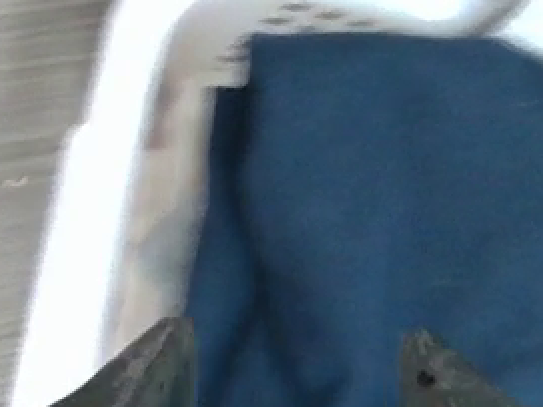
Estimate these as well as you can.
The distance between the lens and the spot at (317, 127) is 23.2 centimetres.
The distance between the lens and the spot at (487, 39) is 23.7 centimetres.
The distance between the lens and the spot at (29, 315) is 33.0 centimetres.
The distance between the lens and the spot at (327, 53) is 23.0 centimetres.
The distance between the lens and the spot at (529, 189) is 24.6 centimetres.
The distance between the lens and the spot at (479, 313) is 24.5 centimetres.
